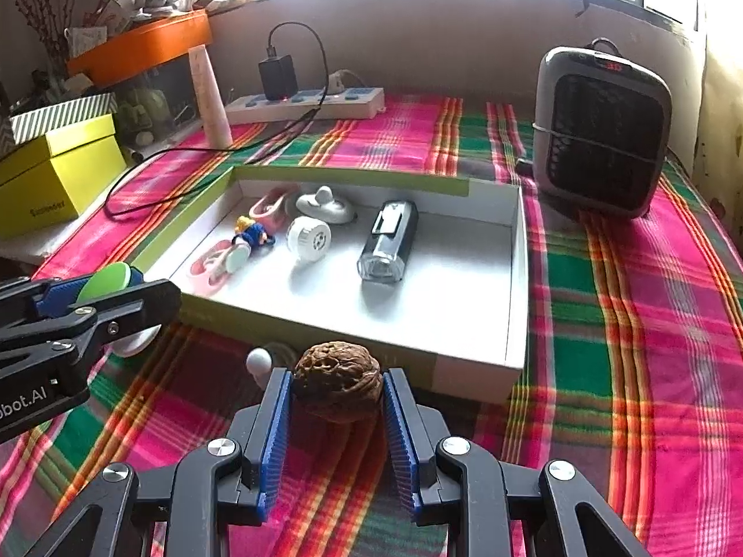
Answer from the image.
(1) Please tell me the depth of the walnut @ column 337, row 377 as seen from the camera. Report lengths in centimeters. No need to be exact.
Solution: Roughly 11 centimeters.
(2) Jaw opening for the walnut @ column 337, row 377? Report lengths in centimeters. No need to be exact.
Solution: Close to 3 centimeters.
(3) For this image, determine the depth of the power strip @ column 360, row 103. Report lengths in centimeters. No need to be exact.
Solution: Somewhere near 42 centimeters.
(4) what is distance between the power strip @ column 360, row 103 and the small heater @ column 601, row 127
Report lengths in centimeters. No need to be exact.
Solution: Looks like 31 centimeters.
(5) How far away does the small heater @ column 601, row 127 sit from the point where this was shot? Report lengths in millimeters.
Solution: About 188 millimeters.
